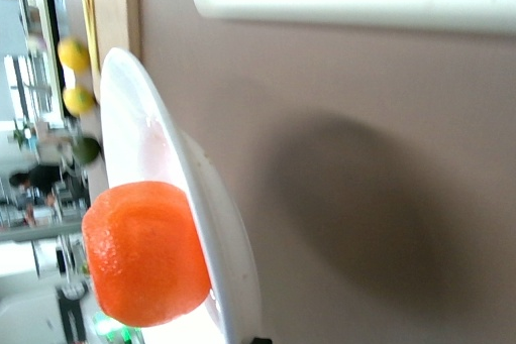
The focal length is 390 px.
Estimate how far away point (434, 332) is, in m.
0.177
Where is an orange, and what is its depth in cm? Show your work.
Position in the image: (148, 271)
Endpoints: (125, 185), (162, 322)
Span in pixels = √((162 − 125)² + (322 − 185)²) = 142 px
Real span ≈ 6.8 cm
Depth = focal length × real span ÷ span in pixels = 390 × 6.8 ÷ 142 = 18.7 cm
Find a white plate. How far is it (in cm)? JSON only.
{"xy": [146, 148], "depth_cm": 23.6}
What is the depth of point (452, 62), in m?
0.149
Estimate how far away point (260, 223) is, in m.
0.305
